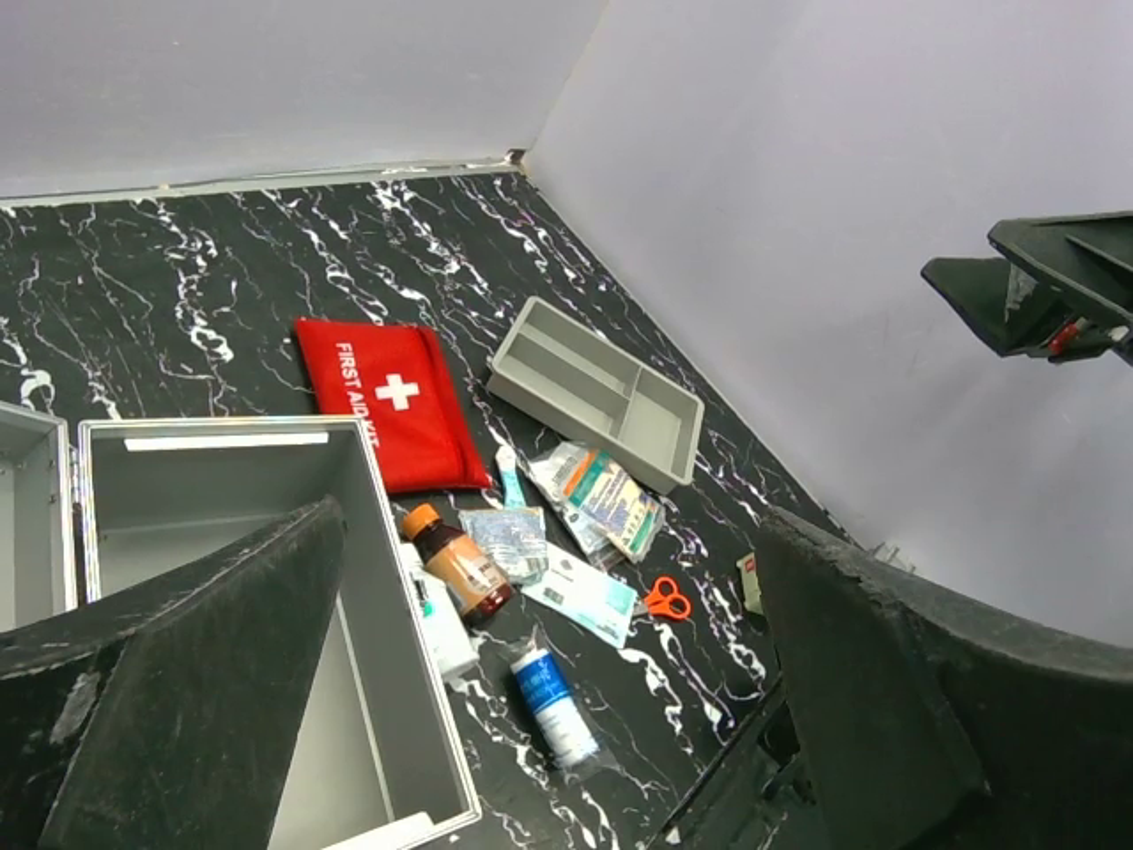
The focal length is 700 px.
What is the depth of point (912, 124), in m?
0.708
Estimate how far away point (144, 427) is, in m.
0.384
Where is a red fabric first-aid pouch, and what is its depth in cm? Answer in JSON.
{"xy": [383, 372], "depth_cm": 61.3}
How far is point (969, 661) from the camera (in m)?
0.072
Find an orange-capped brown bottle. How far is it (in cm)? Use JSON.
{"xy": [454, 558], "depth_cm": 51.7}
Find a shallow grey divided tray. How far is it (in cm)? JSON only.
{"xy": [556, 370], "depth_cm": 74.3}
